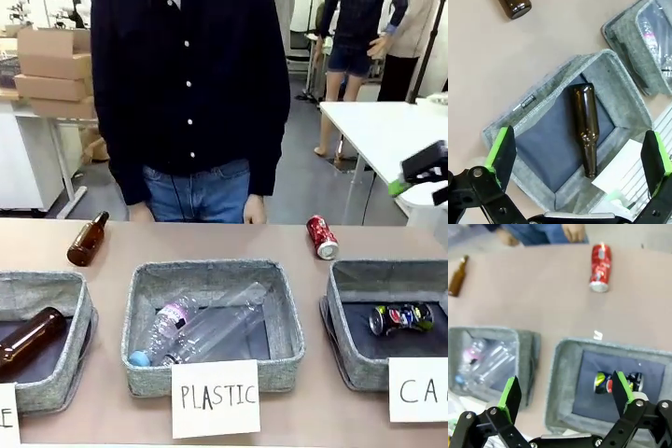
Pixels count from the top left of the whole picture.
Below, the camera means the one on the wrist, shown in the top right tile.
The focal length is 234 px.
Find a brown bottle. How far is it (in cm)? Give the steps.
Pixel: (584, 126)
Edges: (575, 133), (599, 129)
Span in the image = √((599 - 575)² + (133 - 129)²) = 24 px
Real span ≈ 5.0 cm
Depth = focal length · real span / span in the image = 234 · 5.0 / 24 = 48.8 cm
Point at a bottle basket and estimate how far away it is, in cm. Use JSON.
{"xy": [519, 123], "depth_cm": 34.9}
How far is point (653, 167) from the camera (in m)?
0.112
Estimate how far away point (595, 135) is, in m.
0.471
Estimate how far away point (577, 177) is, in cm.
48.0
